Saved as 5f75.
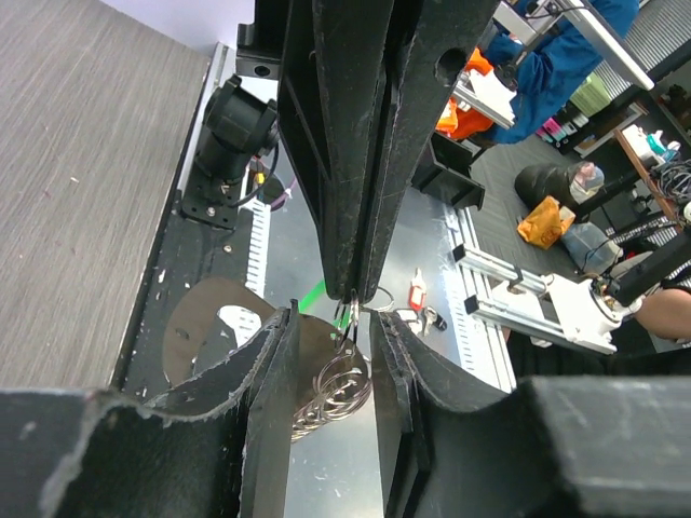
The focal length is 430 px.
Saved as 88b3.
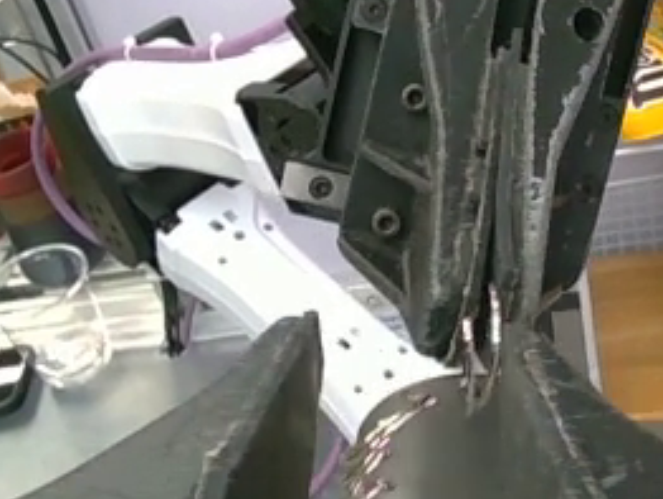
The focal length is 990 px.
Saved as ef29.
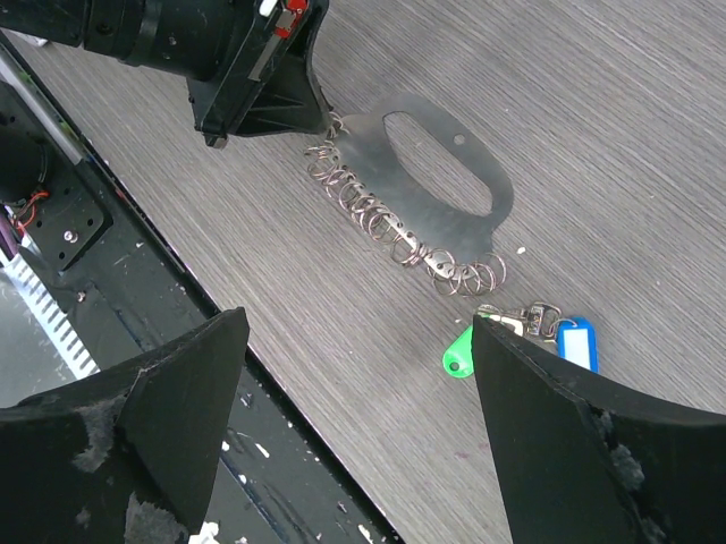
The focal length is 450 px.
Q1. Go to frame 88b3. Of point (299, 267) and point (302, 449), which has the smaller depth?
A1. Point (302, 449)

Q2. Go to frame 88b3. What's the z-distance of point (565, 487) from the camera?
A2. ~0.088 metres

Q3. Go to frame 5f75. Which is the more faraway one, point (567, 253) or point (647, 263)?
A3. Point (567, 253)

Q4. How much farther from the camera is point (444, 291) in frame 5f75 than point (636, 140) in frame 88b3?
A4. 0.237 metres

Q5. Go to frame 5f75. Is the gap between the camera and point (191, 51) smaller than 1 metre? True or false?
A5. True

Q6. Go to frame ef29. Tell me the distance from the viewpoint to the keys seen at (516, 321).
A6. ~0.282 metres

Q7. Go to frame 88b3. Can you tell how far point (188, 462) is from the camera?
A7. ~0.092 metres

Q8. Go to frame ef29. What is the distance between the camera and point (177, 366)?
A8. ~0.097 metres

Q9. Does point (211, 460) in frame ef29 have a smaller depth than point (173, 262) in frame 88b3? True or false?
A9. True

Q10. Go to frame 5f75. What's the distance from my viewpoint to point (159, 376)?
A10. ~0.408 metres

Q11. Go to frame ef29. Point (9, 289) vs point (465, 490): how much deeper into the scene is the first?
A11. ~0.114 metres

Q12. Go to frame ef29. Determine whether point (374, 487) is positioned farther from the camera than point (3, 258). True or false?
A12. False

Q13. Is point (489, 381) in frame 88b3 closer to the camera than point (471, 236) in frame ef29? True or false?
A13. True

